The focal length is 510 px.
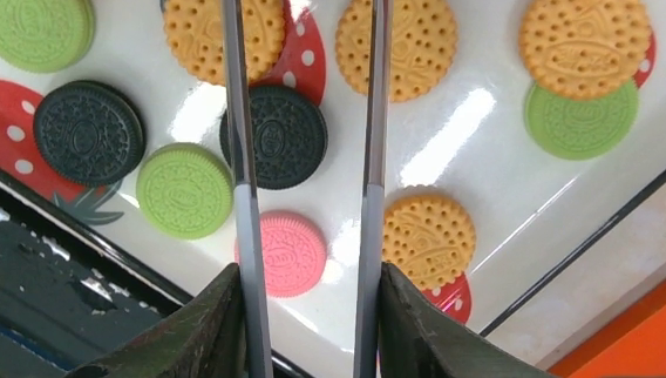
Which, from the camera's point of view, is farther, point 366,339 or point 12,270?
point 12,270

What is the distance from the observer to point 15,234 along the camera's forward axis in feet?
0.814

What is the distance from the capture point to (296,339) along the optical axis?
10.47 inches

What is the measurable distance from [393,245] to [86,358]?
7.09 inches

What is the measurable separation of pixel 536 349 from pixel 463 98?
14.7cm

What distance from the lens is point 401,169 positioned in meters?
0.232

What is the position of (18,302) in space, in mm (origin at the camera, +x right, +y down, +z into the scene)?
(-164, 59, 260)

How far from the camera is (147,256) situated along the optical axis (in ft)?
0.805

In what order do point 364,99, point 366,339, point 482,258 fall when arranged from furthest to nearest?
point 482,258 → point 364,99 → point 366,339

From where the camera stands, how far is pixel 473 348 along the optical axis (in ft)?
0.280

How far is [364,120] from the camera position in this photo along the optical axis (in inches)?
8.82

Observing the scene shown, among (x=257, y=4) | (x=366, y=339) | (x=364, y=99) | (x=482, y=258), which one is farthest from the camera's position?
(x=482, y=258)

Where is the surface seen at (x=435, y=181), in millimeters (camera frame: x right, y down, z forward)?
(47, -3, 234)

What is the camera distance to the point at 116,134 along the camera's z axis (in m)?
0.216

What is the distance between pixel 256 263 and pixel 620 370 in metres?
0.234

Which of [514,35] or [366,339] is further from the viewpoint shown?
[514,35]

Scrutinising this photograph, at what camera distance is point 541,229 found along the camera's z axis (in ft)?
0.793

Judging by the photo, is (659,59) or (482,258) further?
(482,258)

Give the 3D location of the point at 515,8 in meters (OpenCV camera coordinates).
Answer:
(0.074, -0.073, 0.207)

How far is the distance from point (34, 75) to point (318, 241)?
0.144 meters

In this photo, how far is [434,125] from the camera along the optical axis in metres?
0.224

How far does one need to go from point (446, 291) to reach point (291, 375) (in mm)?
94

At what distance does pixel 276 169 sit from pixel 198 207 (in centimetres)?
4.3
